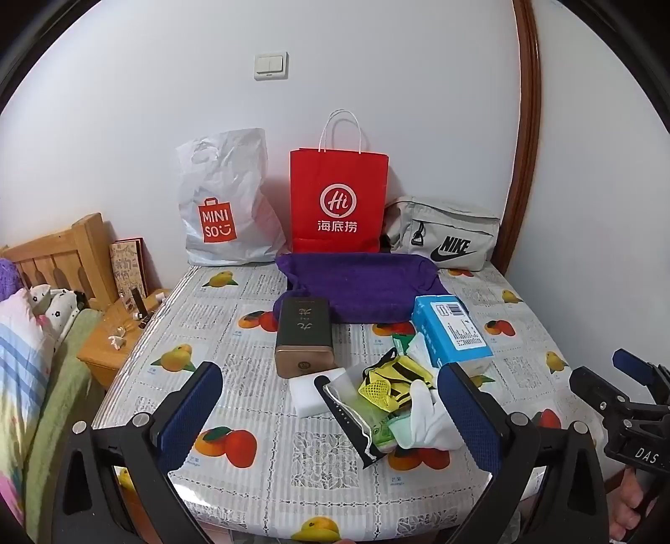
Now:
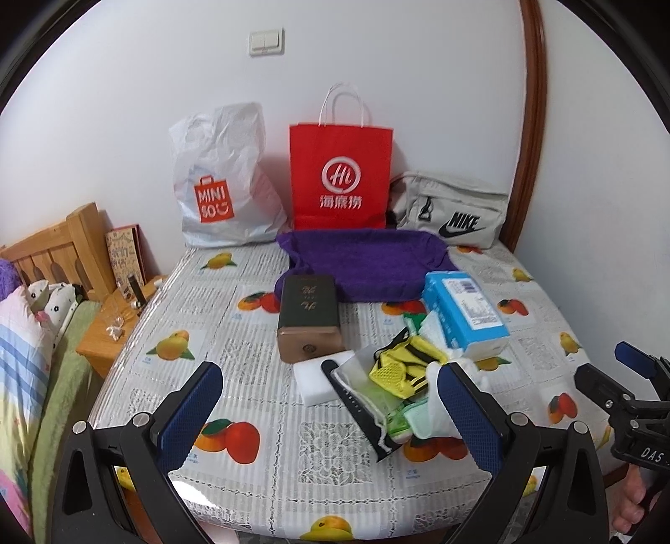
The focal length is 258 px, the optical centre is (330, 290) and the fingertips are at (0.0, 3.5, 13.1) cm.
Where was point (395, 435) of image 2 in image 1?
[380, 445]
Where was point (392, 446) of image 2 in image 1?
[377, 455]
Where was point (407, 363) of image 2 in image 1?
[393, 380]
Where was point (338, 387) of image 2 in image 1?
[329, 401]
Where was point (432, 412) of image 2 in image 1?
[414, 425]
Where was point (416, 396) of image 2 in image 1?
[400, 410]
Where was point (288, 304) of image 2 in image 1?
[285, 323]
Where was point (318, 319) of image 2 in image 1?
[312, 338]
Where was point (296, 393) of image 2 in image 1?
[291, 405]
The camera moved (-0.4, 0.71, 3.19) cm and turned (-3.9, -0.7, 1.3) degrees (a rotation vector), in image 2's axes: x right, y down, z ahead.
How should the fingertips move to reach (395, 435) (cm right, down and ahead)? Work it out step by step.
In image 1: (380, 445)
Lens distortion: too large to triangulate
Depth ≈ 24.3 cm
Right of the camera ≈ 7.0 cm
Down from the camera ≈ 15.8 cm
Offset = (right, down, depth) − fingertips = (7.0, 15.8, 24.3) − (0.0, 3.5, 13.1) = (7.0, 12.3, 11.2) cm
Would closing now pinch that exact spot? no
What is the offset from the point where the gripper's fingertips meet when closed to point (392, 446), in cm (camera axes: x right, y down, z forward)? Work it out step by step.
In image 1: (377, 455)
Lens distortion: too large to triangulate
Depth ≈ 22.8 cm
Right of the camera ≈ 6.4 cm
Down from the camera ≈ 16.2 cm
Offset = (right, down, depth) − fingertips = (6.4, 16.2, 22.8) − (0.0, 3.5, 13.1) = (6.4, 12.7, 9.7) cm
Would closing now pinch that exact spot? no
